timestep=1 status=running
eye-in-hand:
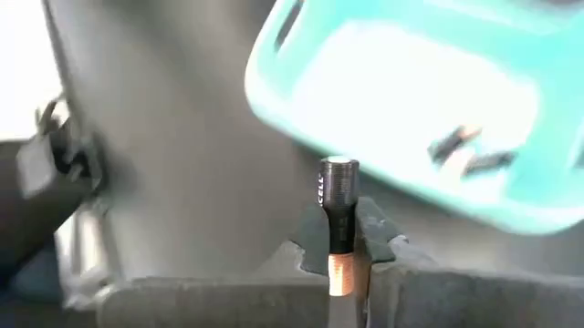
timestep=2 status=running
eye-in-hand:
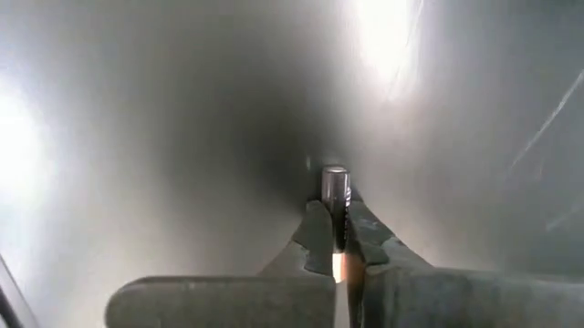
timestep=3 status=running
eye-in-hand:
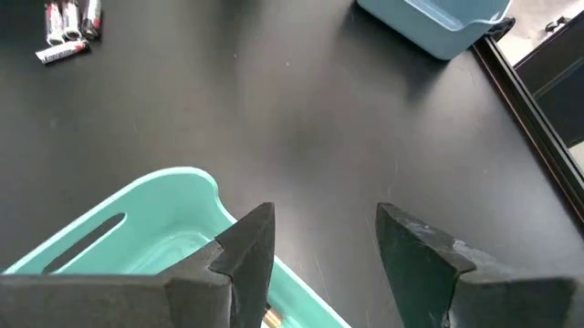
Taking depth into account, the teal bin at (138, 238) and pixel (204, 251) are 0.164 m apart.
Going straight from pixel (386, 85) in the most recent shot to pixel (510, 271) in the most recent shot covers 0.355 m.
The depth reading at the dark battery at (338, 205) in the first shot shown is 0.095 m.
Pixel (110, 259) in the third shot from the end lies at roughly 0.286 m from the camera.
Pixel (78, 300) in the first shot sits 0.275 m from the camera.
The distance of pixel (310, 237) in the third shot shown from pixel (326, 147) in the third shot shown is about 0.098 m.
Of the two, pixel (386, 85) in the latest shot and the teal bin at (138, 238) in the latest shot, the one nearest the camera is the teal bin at (138, 238) in the latest shot.
